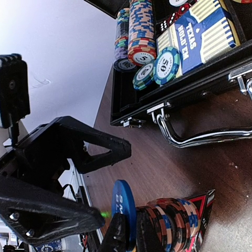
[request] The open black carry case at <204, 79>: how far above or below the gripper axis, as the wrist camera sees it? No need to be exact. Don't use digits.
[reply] Up seven centimetres.
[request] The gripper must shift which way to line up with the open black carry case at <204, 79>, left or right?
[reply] Right.
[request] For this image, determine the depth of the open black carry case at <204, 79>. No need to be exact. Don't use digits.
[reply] Eleven centimetres.
